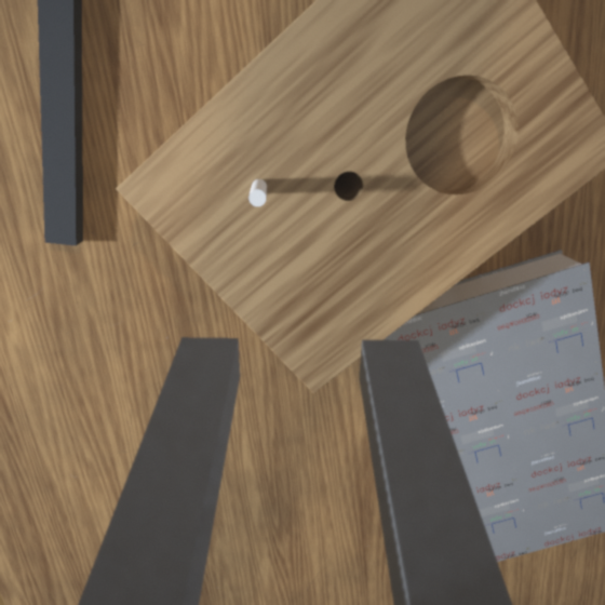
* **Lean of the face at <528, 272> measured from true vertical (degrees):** 1 deg
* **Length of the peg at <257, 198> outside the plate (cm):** 3.7 cm
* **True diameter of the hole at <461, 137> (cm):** 5.3 cm
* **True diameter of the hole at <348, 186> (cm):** 1.4 cm
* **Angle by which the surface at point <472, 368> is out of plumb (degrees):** 90 deg
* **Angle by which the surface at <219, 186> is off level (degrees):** 0 deg
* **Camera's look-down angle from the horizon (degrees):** 70 deg
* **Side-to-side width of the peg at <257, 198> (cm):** 0.7 cm
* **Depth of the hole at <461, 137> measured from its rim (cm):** 1.6 cm
